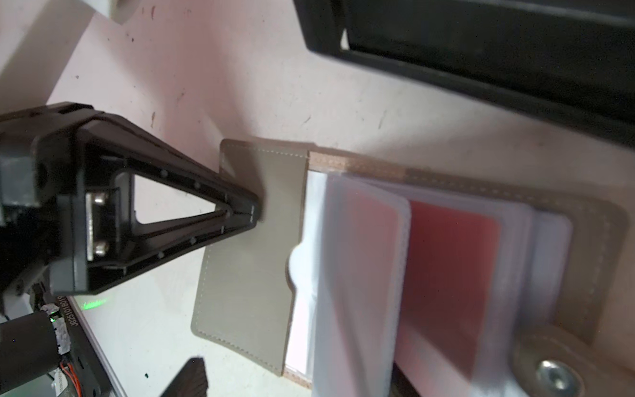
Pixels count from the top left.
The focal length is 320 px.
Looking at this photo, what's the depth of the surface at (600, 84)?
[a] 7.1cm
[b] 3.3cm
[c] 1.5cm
[a]
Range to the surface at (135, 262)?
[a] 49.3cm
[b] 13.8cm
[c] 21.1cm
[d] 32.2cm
[b]
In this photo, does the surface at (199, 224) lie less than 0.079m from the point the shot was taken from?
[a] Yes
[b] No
[b]
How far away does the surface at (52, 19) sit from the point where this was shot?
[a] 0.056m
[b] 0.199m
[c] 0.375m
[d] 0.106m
[d]
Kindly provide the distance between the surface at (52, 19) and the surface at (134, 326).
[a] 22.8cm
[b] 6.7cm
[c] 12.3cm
[a]
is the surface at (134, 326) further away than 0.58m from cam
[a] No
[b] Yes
[a]
